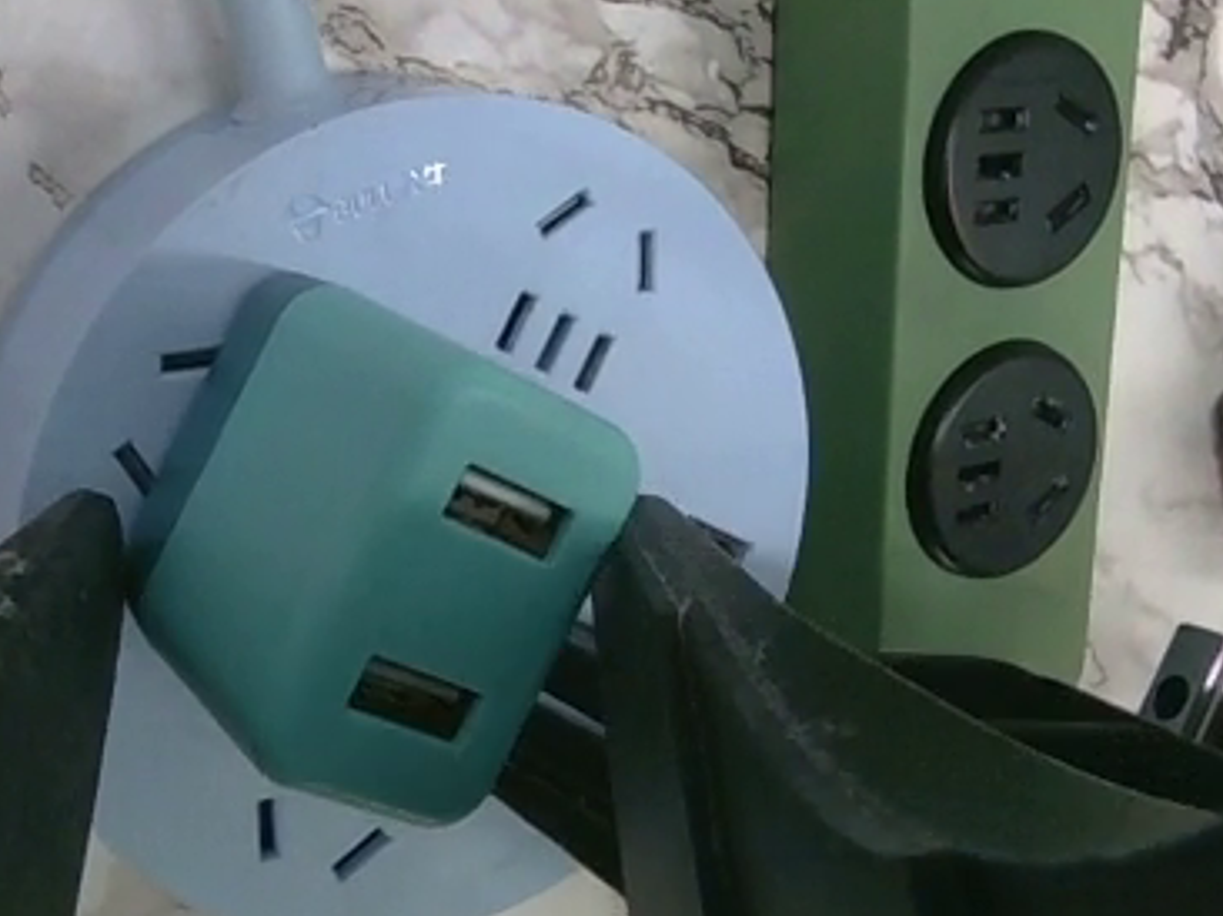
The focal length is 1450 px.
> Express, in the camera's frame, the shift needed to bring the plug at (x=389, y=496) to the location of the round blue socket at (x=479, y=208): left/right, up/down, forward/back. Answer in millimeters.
9 right, 29 up, 41 forward
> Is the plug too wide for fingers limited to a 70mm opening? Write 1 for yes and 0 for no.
0
